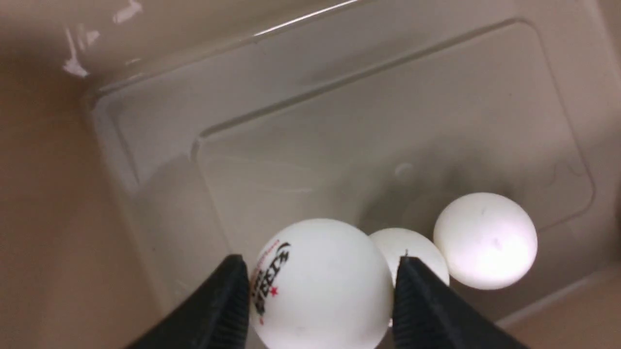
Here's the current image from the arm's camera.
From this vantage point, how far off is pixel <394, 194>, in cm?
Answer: 20.4 centimeters.
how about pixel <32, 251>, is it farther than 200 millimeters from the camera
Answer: No.
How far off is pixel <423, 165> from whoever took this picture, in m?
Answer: 0.207 meters.
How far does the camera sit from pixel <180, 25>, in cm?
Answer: 16.7 centimeters.
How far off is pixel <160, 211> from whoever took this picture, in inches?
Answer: 7.4 inches.
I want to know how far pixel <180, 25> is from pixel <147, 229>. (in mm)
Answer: 84 millimeters.
